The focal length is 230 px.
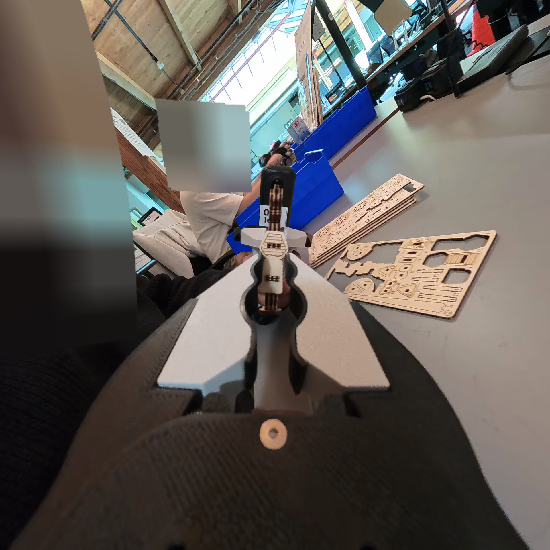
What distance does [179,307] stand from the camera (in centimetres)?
39.9

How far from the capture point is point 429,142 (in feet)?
1.293

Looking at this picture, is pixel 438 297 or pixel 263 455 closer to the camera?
pixel 263 455

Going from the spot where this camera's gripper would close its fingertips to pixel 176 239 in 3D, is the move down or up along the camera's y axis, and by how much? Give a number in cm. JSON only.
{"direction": "up", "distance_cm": 18.8}

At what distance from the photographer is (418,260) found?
22.3 centimetres

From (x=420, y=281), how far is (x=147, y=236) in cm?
125.5

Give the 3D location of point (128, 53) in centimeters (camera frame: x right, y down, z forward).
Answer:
(-230.7, -348.4, 363.2)

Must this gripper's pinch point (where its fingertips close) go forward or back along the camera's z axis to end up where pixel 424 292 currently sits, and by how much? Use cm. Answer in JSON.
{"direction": "forward", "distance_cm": 4.3}

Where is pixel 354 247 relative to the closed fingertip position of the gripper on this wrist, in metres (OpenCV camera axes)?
(0.110, -0.024, 0.168)

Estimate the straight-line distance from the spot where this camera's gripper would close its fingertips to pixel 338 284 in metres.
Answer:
0.162

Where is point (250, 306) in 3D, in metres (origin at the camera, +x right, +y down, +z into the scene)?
(-0.011, 0.014, 0.101)

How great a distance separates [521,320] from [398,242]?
142mm

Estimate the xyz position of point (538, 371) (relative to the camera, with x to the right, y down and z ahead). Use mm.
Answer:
(135, 50, 119)

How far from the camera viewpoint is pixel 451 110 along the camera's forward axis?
42.7 cm

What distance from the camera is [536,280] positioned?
14.8cm

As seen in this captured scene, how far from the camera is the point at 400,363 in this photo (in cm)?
6.9

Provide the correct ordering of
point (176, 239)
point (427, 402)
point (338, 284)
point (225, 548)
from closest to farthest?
point (225, 548)
point (427, 402)
point (338, 284)
point (176, 239)

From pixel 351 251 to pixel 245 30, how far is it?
6858 millimetres

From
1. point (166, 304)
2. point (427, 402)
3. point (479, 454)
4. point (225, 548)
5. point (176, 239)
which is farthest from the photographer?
point (176, 239)

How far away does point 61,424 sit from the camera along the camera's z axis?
19.0 cm

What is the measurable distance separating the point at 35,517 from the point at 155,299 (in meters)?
0.396

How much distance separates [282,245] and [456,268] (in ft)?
0.495

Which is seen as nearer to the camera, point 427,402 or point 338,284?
point 427,402

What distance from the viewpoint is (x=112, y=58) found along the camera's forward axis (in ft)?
11.446

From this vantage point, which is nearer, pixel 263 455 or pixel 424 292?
pixel 263 455

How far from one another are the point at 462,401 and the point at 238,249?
482mm

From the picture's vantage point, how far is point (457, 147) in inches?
12.72
